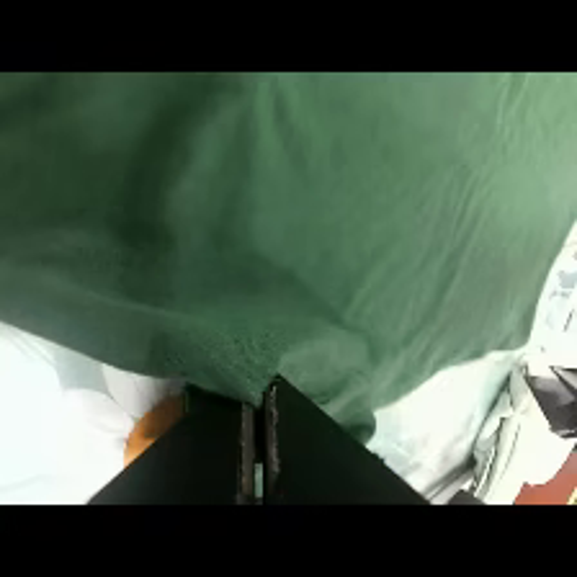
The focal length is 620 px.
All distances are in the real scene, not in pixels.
The vector from pixel x=29, y=240 to pixel x=112, y=470 has a length of 101 mm.
Along the viewing axis, pixel x=65, y=477 lies beyond pixel x=112, y=117 by 45 mm.
In camera coordinates, pixel x=29, y=240 has a depth of 162 mm.
Seen from the camera, pixel x=112, y=470 lies at a depth of 226 mm.
Looking through the camera, pixel x=37, y=434 is about 191 mm away.
